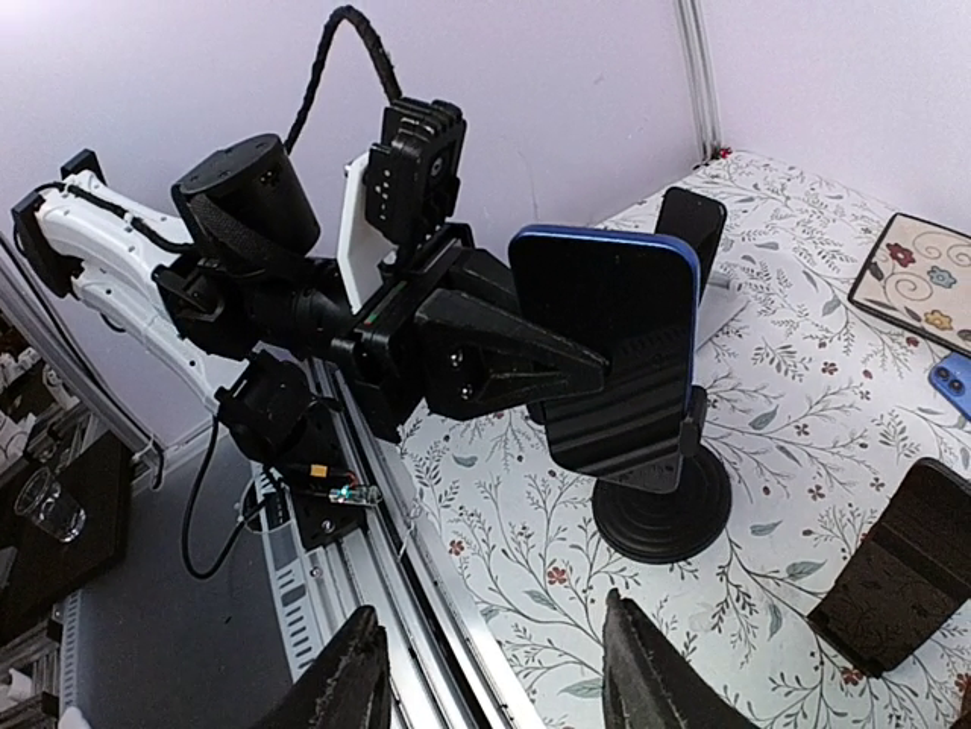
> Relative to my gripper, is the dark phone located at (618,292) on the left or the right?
Looks like right.
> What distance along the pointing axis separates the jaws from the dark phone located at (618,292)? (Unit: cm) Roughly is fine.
11 cm more.
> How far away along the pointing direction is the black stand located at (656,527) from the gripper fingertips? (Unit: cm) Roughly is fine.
Roughly 21 cm ahead of the tips.
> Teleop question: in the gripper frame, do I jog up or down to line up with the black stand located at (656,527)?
In gripper coordinates, the vertical direction toward the black stand located at (656,527) is down.
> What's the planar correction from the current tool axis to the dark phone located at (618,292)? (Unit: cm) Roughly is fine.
The in-plane displacement from the gripper axis to the dark phone located at (618,292) amounts to 5 cm to the right and 3 cm up.
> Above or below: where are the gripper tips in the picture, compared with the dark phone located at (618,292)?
The gripper tips appear below the dark phone located at (618,292) in the picture.
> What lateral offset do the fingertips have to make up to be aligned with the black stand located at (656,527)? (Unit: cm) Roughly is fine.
For the black stand located at (656,527): 12 cm to the right.
